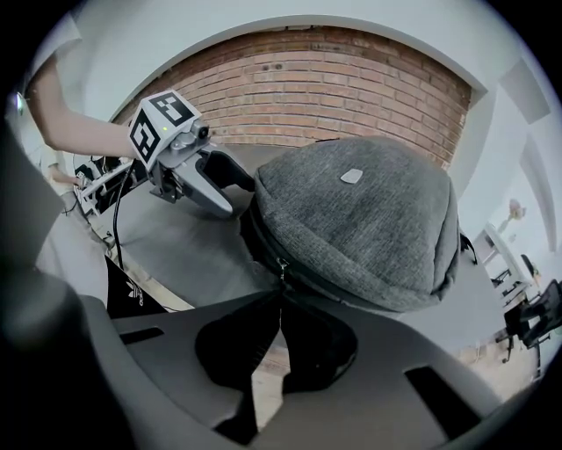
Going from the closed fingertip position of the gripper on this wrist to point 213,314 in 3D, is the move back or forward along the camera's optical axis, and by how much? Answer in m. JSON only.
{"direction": "back", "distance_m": 0.049}

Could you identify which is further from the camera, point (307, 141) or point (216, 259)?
point (307, 141)

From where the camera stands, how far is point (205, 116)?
2.199 feet

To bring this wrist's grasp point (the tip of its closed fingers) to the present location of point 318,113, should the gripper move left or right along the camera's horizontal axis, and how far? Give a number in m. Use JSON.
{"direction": "right", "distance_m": 0.191}

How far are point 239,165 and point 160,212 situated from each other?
222 millimetres

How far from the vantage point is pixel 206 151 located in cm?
17.1

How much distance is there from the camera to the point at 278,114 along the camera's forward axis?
59.4cm

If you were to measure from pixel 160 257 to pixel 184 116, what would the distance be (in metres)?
0.213

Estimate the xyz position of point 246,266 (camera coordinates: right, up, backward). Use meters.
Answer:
(-0.045, -0.051, -0.160)

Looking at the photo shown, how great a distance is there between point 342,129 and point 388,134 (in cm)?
24.3

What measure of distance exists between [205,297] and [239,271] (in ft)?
0.168

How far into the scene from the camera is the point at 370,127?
0.503m

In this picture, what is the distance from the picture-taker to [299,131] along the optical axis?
0.628m

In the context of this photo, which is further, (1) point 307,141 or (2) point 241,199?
(1) point 307,141

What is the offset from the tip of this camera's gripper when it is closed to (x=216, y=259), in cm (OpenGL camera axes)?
(-8.1, 0.8, -5.9)

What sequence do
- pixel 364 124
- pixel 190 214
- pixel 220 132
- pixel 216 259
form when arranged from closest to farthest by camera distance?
pixel 216 259 < pixel 190 214 < pixel 364 124 < pixel 220 132

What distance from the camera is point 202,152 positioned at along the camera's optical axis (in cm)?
16.9

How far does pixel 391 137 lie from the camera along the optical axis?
49.0 centimetres

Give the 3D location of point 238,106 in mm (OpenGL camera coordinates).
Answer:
(-256, 700, -603)

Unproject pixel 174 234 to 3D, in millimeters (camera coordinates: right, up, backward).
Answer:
(-190, -14, -197)

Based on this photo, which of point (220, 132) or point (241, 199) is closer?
point (241, 199)

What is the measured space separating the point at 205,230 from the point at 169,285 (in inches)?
3.94

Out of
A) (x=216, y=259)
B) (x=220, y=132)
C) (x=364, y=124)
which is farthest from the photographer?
(x=220, y=132)

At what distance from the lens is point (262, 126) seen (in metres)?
0.656

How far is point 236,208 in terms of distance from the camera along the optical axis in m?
0.244

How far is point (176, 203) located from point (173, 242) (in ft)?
0.437

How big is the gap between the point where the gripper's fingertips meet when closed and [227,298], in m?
0.064
